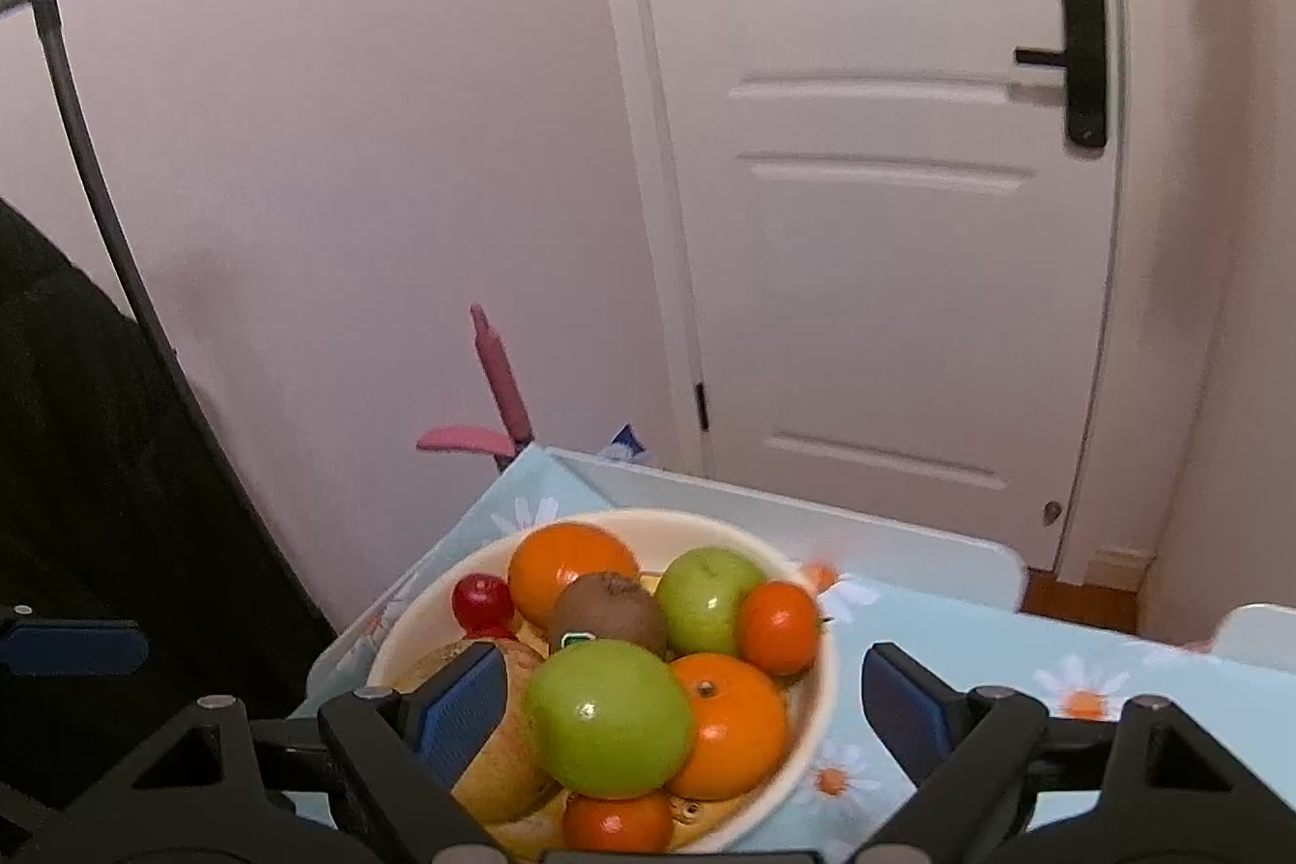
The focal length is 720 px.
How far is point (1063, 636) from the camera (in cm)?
29.7
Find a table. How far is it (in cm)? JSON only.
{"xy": [1185, 676], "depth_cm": 26.1}
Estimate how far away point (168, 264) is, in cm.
55.4
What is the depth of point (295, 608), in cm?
57.7
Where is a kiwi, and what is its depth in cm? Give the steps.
Location: (606, 615)
Edge pixels: (549, 612), (664, 616)
Size in the image = √((664 - 549)² + (616 - 612)²) = 115 px
True size ≈ 4.6 cm
Distance = focal length · true size / size in the image = 720 · 4.6 / 115 = 28.8 cm
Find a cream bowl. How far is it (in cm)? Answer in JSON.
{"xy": [808, 740], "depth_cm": 24.5}
